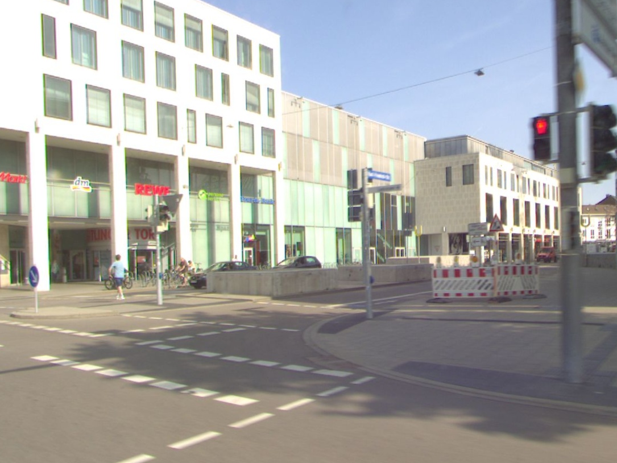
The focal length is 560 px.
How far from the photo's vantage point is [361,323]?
12762mm

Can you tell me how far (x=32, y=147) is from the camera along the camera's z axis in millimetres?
36803

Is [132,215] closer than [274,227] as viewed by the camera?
Yes

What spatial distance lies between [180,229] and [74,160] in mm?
8281

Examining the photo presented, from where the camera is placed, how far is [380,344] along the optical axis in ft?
32.6

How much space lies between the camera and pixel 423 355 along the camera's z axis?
867 cm

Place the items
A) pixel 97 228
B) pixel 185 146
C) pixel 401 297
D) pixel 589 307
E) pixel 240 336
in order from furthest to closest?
pixel 97 228 > pixel 185 146 > pixel 401 297 > pixel 589 307 > pixel 240 336

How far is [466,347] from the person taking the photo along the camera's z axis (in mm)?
9027

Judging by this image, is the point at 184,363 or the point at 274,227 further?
the point at 274,227

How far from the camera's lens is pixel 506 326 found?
36.6ft

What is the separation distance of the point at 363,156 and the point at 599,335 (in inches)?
2338

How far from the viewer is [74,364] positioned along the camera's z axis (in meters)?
8.99

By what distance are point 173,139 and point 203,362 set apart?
37020 mm

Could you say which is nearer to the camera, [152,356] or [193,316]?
[152,356]

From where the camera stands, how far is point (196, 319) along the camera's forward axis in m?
14.9

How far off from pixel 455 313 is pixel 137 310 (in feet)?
31.3

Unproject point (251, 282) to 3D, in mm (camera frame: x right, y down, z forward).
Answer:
(-2122, 1894, 21952)

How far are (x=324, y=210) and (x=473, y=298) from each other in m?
44.7

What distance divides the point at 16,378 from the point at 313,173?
53667 millimetres

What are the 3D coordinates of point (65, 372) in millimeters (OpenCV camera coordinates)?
(-3360, 1911, 8404)

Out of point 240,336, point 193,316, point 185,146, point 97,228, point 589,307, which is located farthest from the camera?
point 97,228

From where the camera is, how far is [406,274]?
28188mm

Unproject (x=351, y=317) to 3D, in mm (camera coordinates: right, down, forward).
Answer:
(1126, 2131, 14265)
